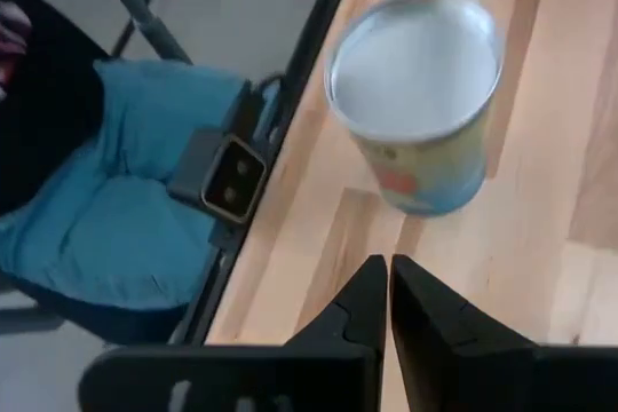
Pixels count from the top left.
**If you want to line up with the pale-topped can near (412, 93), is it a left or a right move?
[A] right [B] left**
[A] right

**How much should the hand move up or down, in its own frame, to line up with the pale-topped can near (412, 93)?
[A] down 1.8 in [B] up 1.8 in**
[B] up 1.8 in

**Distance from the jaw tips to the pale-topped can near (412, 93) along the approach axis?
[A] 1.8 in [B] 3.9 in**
[A] 1.8 in

